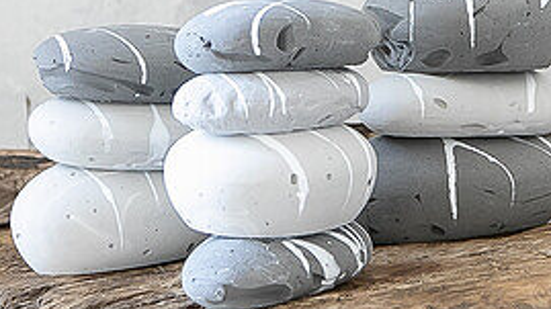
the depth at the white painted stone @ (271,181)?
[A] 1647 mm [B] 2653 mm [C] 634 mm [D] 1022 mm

[D]

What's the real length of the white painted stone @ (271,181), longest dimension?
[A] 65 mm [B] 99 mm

[A]

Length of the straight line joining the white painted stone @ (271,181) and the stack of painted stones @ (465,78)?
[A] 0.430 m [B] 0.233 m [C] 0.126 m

[C]

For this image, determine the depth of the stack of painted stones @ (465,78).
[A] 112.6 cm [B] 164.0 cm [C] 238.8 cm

[A]

